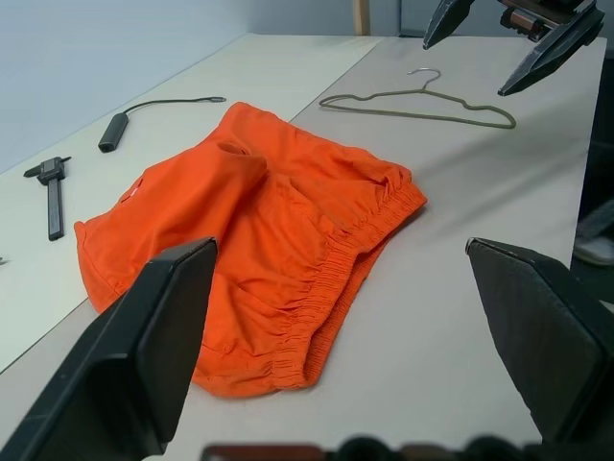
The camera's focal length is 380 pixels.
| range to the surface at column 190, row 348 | 8.1 centimeters. |
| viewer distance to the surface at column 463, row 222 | 34.0 centimeters. |
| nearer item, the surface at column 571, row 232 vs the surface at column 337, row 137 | The surface at column 571, row 232. |
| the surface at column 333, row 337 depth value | 27.3 centimeters. |
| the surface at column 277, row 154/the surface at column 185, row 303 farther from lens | The surface at column 277, row 154. |
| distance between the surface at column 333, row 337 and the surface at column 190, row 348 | 20.4 centimeters. |
